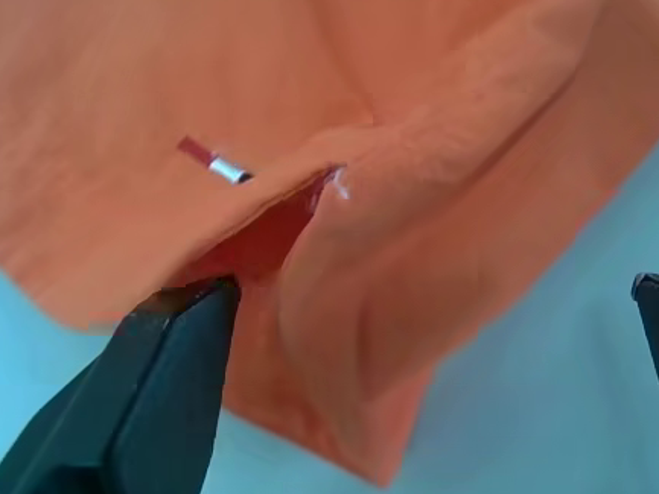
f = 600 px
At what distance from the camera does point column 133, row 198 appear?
5.2 in.

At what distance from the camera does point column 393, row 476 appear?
4.4 in.

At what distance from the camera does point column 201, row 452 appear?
3.5 in.

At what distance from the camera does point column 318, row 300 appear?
3.7 in.

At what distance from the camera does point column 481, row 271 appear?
4.1 in.

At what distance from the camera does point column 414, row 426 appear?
4.5 in.

